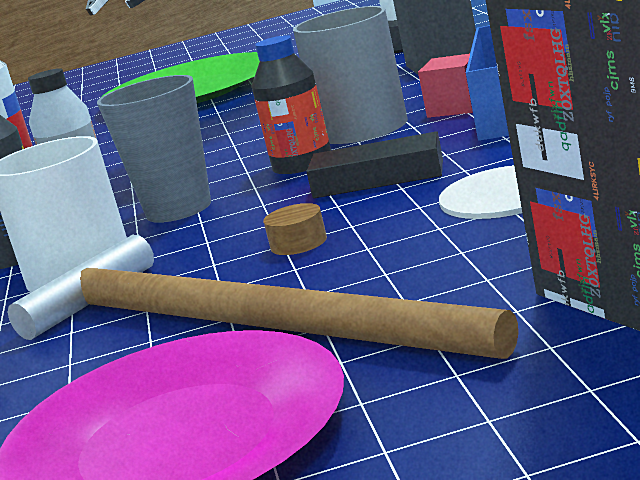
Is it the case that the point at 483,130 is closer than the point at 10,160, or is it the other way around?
the point at 10,160

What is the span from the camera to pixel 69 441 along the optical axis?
59.3 centimetres

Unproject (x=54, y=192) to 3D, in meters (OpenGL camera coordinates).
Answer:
(-0.183, 0.033, -0.797)

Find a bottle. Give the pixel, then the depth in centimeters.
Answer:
[288,107], 94.5 centimeters

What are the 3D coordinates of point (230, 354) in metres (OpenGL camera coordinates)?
(-0.049, -0.063, -0.636)

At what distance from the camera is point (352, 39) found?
97.9 centimetres

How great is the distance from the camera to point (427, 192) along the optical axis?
2.779 ft

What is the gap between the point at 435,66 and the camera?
1022 millimetres

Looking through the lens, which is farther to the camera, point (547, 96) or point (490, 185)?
point (490, 185)

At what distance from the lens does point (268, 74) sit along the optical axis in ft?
3.095

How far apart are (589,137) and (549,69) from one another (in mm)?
39

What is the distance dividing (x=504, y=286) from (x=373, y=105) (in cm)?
36.9

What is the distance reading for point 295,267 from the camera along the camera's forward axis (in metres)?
0.767

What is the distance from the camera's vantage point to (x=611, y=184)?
55.8 centimetres

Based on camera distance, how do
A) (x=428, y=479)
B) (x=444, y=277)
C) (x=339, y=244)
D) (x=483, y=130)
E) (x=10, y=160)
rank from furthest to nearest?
(x=483, y=130)
(x=10, y=160)
(x=339, y=244)
(x=444, y=277)
(x=428, y=479)

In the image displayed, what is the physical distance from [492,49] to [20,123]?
1.411 feet

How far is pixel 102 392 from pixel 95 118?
0.764 meters

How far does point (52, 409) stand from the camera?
616mm
